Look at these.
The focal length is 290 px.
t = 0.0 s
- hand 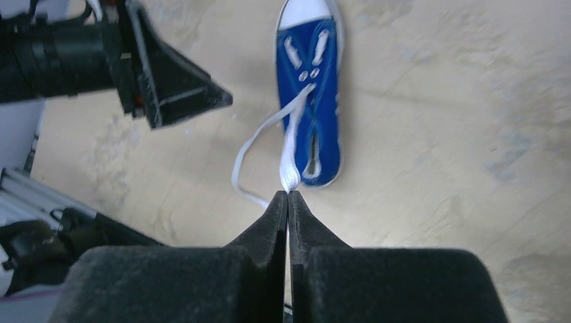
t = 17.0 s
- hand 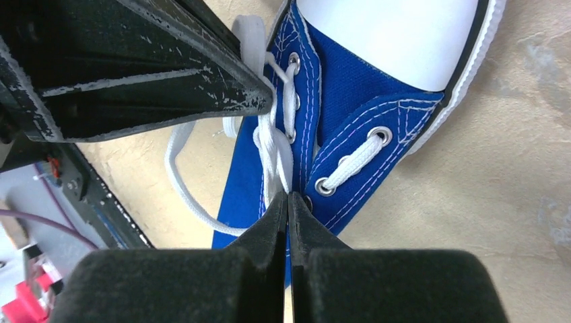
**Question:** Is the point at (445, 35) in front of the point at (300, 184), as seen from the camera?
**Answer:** yes

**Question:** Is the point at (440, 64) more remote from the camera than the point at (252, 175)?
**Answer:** no

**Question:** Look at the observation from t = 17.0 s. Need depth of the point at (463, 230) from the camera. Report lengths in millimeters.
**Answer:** The depth is 154 mm.

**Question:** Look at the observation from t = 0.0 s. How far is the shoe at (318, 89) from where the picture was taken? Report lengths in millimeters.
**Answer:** That's 337 mm.

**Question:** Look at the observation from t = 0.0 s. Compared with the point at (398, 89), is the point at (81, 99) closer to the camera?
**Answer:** no

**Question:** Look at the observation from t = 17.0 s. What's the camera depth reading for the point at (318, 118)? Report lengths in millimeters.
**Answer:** That's 129 mm.

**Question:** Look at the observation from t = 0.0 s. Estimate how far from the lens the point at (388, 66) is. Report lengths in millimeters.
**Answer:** It's about 363 mm away.

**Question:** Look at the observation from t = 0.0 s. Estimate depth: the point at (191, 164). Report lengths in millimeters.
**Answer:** Around 451 mm.

